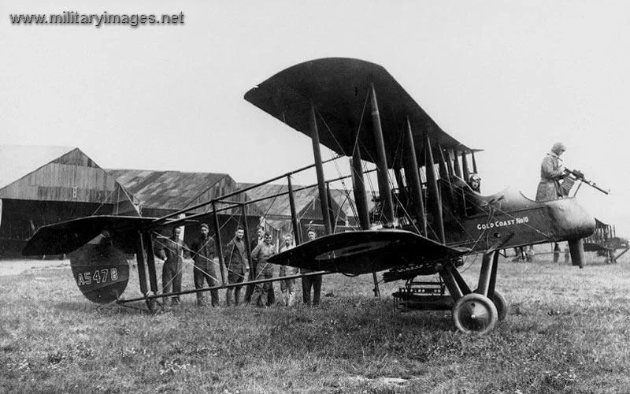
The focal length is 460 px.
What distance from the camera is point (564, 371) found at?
4.57 metres

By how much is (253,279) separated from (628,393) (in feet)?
19.1

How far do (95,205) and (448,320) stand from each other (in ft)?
84.8

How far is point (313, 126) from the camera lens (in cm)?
598

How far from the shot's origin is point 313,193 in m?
39.2

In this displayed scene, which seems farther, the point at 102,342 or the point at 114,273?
the point at 114,273

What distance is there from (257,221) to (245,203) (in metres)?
24.5

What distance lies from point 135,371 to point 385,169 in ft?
12.5

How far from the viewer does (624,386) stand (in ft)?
13.8

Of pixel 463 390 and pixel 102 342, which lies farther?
pixel 102 342

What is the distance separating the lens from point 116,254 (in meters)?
9.01

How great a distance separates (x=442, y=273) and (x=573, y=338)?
1.84m

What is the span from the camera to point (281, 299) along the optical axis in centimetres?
1107

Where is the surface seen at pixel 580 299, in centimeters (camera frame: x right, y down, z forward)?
(575, 222, 995)

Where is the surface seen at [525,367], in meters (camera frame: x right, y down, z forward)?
(2.17, 1.76, 4.75)

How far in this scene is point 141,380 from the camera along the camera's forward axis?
492 cm

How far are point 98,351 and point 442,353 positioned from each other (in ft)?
14.2

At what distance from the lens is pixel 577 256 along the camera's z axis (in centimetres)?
694

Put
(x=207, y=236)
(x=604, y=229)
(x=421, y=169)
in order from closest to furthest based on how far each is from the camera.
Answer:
(x=421, y=169) < (x=207, y=236) < (x=604, y=229)

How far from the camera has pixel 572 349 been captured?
5367mm

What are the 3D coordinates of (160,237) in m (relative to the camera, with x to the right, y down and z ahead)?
(-3.22, 0.84, 9.56)

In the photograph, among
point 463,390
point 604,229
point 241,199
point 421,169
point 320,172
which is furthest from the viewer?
point 241,199
